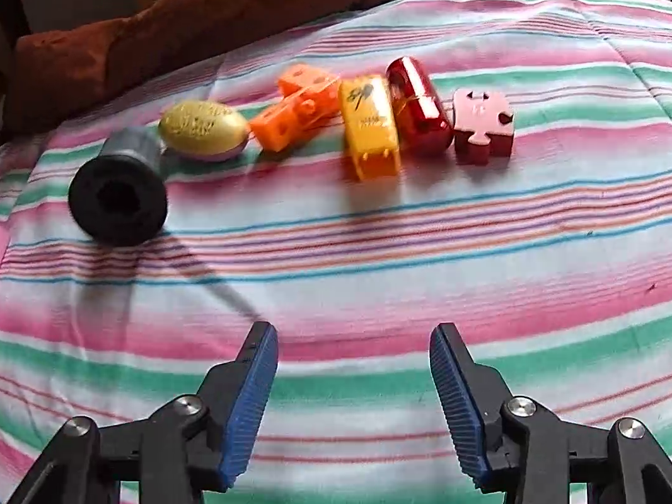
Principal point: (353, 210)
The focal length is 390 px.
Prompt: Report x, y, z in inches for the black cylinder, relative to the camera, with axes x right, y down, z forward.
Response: (-5.0, -0.6, 7.3)

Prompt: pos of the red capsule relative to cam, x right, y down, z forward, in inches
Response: (1.4, -2.5, 7.5)

